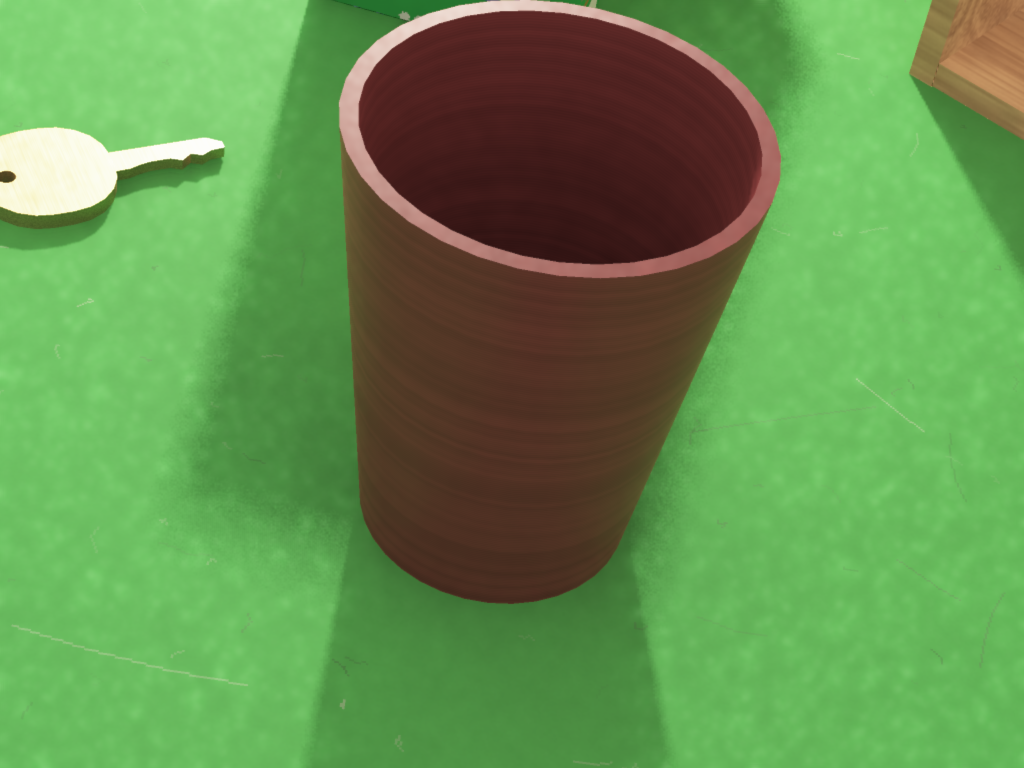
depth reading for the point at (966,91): 0.515 metres.
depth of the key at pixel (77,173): 0.452 metres.
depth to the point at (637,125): 0.378 metres.
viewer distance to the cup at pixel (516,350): 0.335 metres.
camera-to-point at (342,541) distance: 0.394 metres.
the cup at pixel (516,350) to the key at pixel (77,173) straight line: 0.152 metres.
